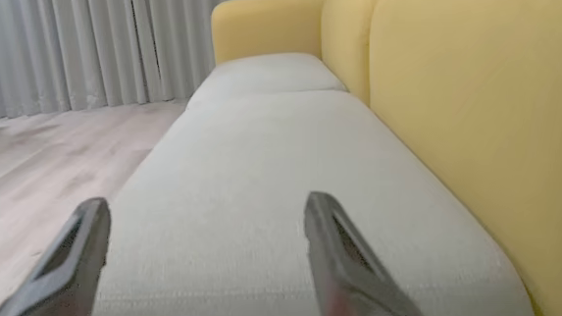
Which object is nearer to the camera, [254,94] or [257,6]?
[254,94]

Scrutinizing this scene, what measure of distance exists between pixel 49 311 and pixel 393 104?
117.5cm

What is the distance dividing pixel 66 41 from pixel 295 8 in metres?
1.869

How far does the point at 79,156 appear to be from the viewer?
2.309 metres

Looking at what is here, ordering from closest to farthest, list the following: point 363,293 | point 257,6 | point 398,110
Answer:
point 363,293
point 398,110
point 257,6

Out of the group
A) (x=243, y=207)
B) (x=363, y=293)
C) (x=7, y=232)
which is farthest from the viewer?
(x=7, y=232)

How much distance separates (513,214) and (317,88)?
99.3 cm

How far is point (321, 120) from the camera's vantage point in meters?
1.120

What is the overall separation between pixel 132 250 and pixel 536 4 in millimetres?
539

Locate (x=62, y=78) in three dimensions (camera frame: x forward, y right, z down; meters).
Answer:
(3.520, -1.671, -0.619)

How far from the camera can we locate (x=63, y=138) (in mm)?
2679

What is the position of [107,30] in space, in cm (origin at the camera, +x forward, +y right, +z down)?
(344.8, -127.7, -94.3)

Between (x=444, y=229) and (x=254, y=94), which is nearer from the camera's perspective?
(x=444, y=229)

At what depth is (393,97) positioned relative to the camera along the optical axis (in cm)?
119.7

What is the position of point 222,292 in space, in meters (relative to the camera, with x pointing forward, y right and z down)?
(0.519, -0.064, 0.147)

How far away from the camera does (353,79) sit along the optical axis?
1648 mm

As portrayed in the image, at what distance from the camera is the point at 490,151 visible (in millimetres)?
674

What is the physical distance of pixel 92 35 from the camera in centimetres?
344.9

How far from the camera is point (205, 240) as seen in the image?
58.5cm

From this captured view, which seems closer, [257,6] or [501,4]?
[501,4]

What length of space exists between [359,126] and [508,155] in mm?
449

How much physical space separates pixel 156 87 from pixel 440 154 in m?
3.023

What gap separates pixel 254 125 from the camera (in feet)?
3.595
